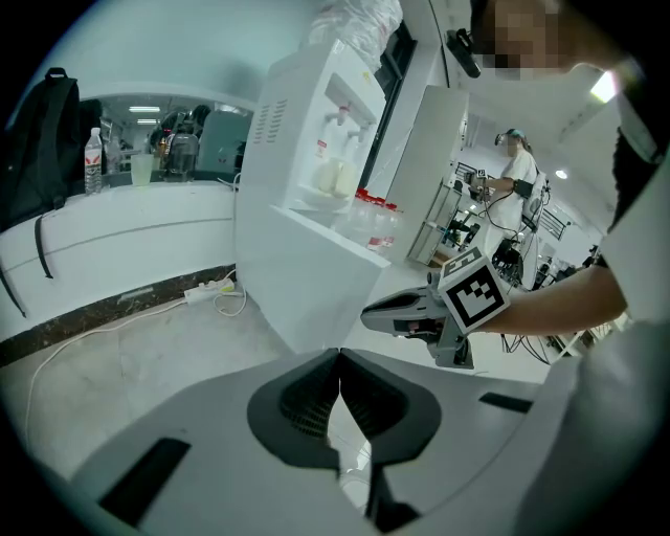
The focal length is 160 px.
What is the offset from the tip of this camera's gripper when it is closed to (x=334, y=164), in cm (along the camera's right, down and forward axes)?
(-1.3, -31.8, 24.7)

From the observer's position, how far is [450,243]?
111.03 inches

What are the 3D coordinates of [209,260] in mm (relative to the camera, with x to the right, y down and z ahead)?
(-482, -35, 509)

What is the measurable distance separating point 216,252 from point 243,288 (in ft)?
0.587

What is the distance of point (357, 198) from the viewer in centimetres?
79.9

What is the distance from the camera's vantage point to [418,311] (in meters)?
0.192

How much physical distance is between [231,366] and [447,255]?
257.3 centimetres

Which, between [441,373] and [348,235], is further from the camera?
[348,235]

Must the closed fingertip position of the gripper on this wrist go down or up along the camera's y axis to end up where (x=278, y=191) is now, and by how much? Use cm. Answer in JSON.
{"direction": "up", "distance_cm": 24.1}

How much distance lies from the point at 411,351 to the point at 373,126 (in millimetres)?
869

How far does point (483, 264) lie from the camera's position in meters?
0.129

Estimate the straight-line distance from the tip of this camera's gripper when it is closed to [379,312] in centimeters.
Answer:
13.0

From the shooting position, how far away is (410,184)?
4.254 ft

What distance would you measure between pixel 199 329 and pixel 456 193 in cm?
220.4

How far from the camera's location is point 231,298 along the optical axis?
21.86 inches

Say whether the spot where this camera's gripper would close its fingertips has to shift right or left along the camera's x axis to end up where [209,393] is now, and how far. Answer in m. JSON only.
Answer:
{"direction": "left", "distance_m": 0.062}

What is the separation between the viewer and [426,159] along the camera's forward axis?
1.153 m

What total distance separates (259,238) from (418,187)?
1449 mm

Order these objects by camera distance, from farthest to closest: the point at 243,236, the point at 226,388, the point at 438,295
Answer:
the point at 243,236 > the point at 438,295 > the point at 226,388

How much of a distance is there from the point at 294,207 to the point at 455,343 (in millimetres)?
413

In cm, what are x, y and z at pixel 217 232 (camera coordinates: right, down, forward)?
(-43.5, -13.3, 49.0)

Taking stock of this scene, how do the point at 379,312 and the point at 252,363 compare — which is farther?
the point at 252,363

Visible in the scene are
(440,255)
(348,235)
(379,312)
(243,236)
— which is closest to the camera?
(379,312)

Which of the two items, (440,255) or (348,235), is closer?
(348,235)

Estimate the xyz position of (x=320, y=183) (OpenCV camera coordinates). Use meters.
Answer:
(-0.042, -0.227, 0.388)

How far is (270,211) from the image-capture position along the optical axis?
36.5 cm

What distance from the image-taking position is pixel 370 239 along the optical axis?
3.411ft
